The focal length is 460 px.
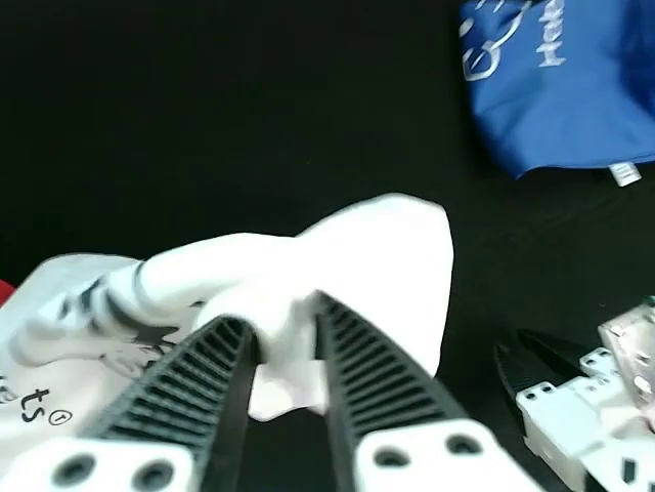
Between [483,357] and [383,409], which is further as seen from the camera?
[483,357]

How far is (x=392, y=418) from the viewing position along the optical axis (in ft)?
0.281

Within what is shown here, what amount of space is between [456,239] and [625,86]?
16.5 cm

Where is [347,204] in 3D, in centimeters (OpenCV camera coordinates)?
(1.7, -3.5, 38.2)

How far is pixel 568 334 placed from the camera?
0.334 metres

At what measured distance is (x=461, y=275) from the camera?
14.03 inches

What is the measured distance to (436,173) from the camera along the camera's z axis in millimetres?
368

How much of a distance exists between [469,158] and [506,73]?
0.250 ft

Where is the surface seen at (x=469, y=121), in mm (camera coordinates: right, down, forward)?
(115, -102, 376)

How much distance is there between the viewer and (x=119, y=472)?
69mm

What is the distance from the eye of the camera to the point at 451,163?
0.367m

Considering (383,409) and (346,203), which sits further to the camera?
(346,203)

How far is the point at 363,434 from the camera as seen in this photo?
0.084 meters

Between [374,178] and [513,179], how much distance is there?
10.7 centimetres

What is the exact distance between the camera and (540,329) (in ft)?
1.101

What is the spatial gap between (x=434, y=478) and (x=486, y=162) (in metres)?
0.328
